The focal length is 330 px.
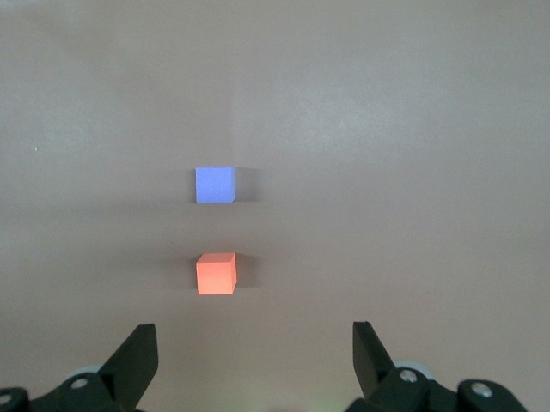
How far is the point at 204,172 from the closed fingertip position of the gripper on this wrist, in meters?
0.429

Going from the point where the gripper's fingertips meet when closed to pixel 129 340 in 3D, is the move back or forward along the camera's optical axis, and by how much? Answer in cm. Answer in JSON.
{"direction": "back", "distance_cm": 2.4}

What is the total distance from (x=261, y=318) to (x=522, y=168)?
1.879ft

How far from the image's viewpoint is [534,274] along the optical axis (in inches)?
25.34

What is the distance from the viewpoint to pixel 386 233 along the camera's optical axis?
2.087 ft

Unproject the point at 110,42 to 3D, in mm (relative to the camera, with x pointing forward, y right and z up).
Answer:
(589, -298, 295)

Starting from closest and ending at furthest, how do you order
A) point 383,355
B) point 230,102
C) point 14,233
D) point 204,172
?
point 383,355
point 204,172
point 230,102
point 14,233

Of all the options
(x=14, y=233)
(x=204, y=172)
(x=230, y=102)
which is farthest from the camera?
(x=14, y=233)

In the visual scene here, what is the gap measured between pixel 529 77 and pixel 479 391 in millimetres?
689

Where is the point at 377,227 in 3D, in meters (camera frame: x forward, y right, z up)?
(0.634, 0.192, -0.038)

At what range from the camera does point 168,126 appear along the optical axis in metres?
0.611

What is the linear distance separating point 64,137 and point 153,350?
24.10 inches

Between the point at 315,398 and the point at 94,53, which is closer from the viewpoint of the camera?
the point at 94,53

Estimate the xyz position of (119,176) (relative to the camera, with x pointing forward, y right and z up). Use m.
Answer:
(0.628, -0.300, 0.059)

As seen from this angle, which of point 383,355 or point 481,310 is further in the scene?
point 481,310

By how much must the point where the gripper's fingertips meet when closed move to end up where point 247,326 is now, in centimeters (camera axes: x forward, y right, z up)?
(51.0, -4.9, -18.3)

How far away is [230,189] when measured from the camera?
1.852ft

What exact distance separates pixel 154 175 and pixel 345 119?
369 mm

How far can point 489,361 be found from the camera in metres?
0.676

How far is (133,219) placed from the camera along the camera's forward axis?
641 mm

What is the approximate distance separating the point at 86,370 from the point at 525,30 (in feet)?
3.493

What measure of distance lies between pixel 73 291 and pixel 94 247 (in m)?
0.106

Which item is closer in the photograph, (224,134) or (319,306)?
(224,134)

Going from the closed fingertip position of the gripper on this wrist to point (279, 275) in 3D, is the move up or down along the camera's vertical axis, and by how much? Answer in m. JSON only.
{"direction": "down", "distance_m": 0.075}

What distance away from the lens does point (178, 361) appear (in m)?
0.689

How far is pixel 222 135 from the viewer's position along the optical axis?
24.08 inches

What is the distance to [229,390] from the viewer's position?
2.292 feet
